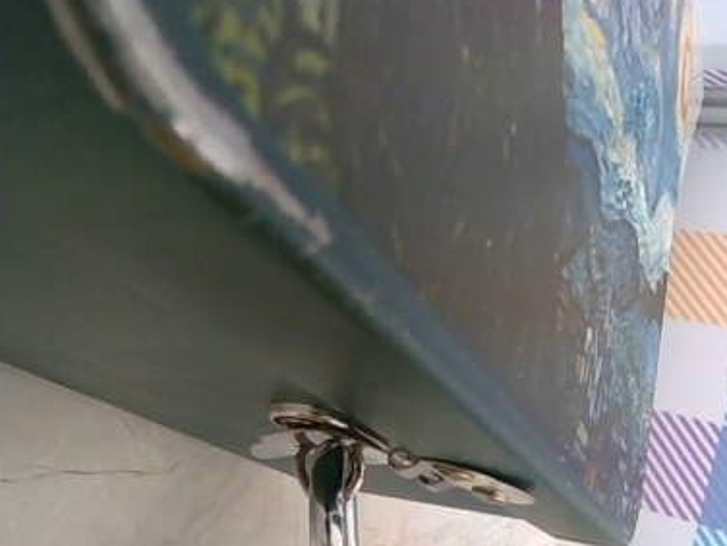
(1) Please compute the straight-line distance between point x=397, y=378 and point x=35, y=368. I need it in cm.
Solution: I get 8cm.
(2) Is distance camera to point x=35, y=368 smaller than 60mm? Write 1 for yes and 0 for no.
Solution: 0
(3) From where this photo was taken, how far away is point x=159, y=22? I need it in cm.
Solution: 4cm from the camera.
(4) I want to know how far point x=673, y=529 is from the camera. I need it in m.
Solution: About 0.64m from the camera.
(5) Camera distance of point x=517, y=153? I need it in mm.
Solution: It's roughly 81mm from the lens.
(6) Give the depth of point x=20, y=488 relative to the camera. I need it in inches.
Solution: Approximately 5in.
